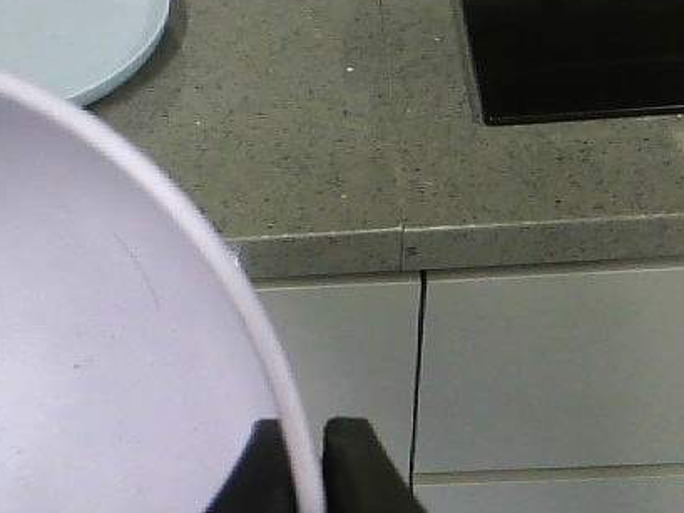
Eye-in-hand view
The spot at pixel column 166, row 94 has a depth from the camera of fifty-eight centimetres.
The spot at pixel column 106, row 39 has a depth from the camera of sixty-two centimetres.
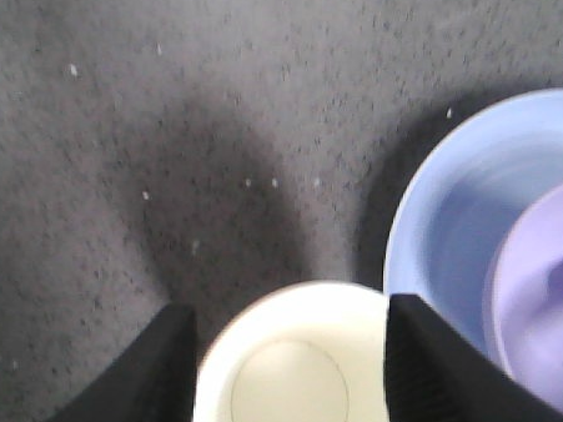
The spot at pixel column 201, row 75 has a depth from the camera of thirty-four centimetres.
The spot at pixel column 451, row 146 has a depth from the camera of thirty-one centimetres.
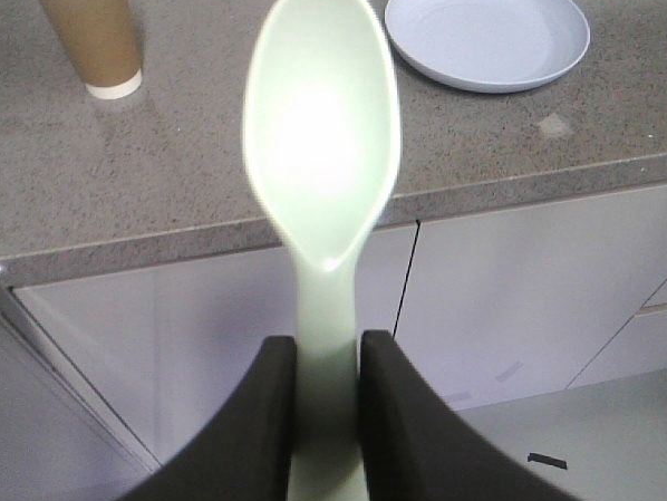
The spot at pixel column 208, row 183 has a depth from the camera of fifty centimetres.
The spot at pixel column 533, row 76 has a depth from the camera of fifty-eight centimetres.
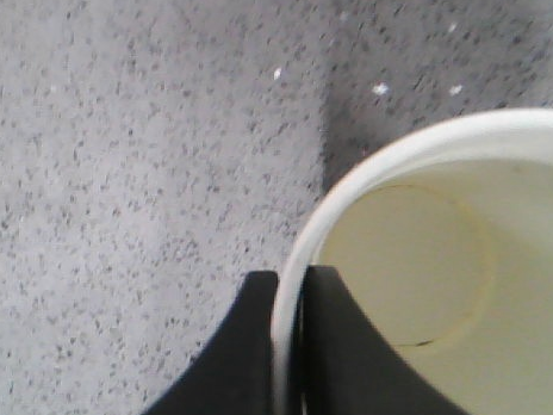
The spot at pixel column 147, row 100 has a depth from the camera of twenty-three centimetres.
The spot at pixel column 1, row 328 has a depth from the camera of twenty-five centimetres.
